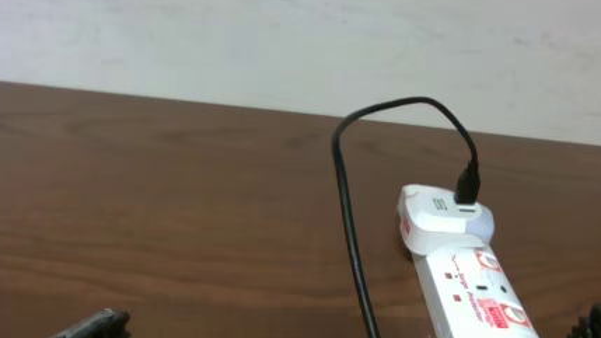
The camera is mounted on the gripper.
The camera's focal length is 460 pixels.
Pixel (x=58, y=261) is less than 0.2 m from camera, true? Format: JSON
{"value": false}

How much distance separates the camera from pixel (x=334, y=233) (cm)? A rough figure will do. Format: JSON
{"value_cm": 39}

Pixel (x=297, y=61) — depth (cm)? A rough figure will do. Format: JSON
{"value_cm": 59}

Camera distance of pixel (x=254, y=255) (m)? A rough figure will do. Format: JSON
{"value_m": 0.36}

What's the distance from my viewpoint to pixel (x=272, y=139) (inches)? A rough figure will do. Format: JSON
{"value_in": 21}

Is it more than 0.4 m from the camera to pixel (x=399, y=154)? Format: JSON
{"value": true}

